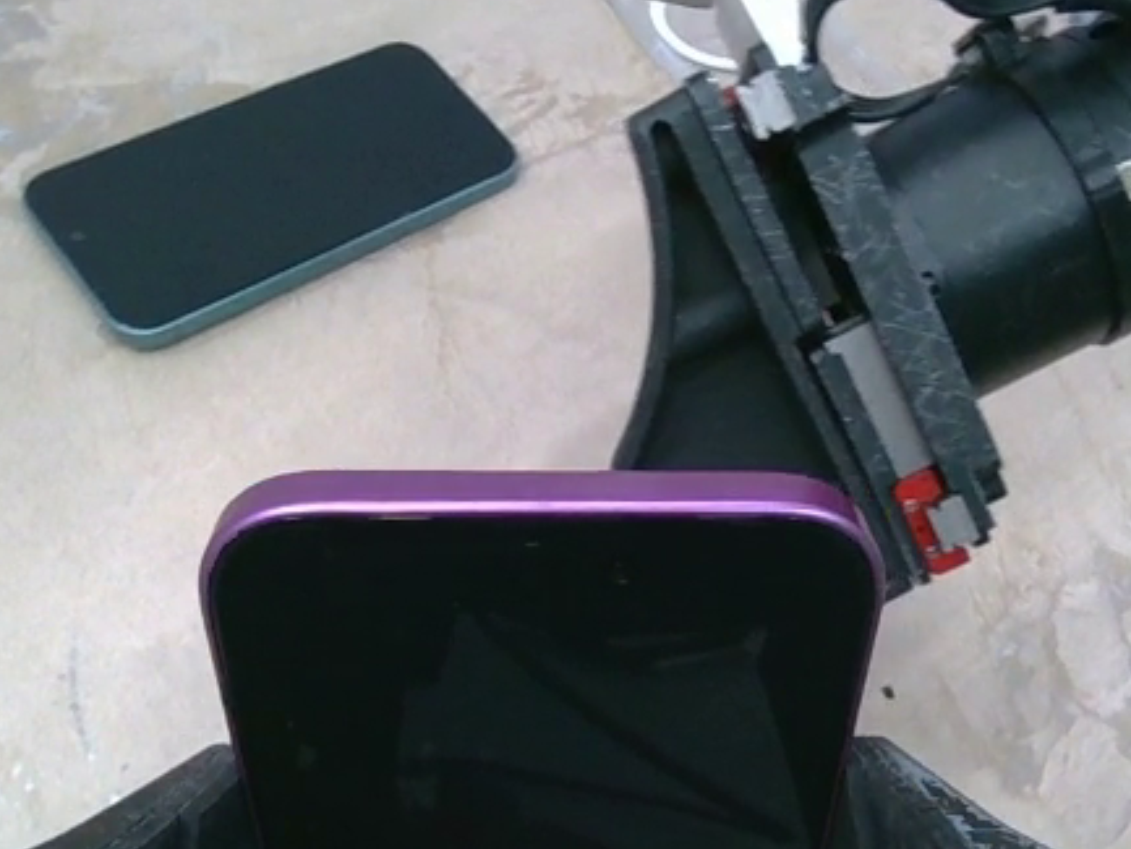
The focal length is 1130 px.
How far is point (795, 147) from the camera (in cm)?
18.3
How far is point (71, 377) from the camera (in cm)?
32.0
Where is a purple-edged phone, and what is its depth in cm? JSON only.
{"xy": [539, 656], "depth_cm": 12.2}
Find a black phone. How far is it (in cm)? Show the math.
Location: (233, 205)
Edge pixels: (73, 272), (471, 101)
Span in the image = sqrt((471 - 73)^2 + (272 - 101)^2) = 433 px
Real span: about 14.3 cm
Depth = focal length * real span / span in the image = 1130 * 14.3 / 433 = 37.3 cm
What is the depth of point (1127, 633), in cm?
33.8
